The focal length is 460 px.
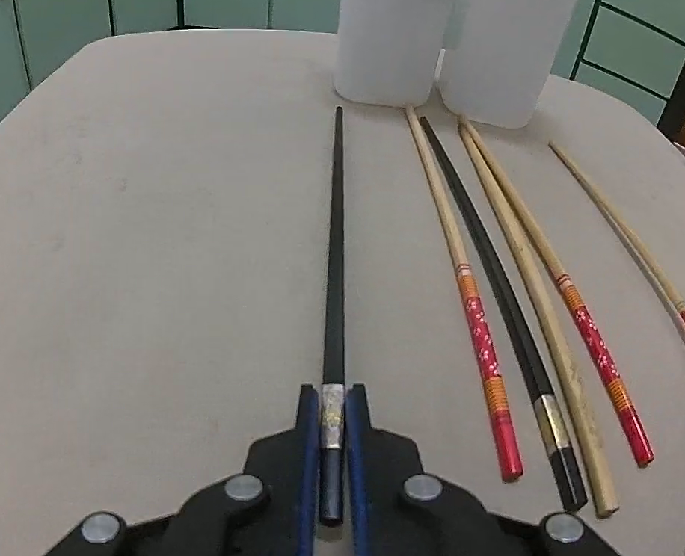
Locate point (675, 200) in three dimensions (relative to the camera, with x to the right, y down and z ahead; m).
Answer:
(0.243, -0.058, 0.267)

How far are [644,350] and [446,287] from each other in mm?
95

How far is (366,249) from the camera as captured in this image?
0.614ft

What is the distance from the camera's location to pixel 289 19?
5.372 feet

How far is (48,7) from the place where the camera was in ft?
3.486

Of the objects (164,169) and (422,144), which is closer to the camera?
(164,169)

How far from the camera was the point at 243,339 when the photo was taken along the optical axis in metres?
0.150

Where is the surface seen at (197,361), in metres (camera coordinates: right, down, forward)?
(-0.047, 0.027, 0.142)

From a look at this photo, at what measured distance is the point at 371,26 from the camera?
0.804 ft

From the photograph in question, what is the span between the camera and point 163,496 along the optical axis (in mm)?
110

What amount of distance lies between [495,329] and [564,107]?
0.917 feet

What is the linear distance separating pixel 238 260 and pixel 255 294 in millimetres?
19

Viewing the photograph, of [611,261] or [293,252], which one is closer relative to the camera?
[293,252]

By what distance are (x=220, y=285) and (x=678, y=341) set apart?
0.205 meters

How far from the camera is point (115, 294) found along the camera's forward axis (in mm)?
157

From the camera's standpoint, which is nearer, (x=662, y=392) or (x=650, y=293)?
(x=662, y=392)

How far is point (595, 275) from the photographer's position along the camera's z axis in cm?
19.5

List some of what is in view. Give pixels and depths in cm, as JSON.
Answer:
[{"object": "table", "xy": [67, 248], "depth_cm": 17.0}, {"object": "black chopstick", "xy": [336, 248], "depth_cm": 17.9}]
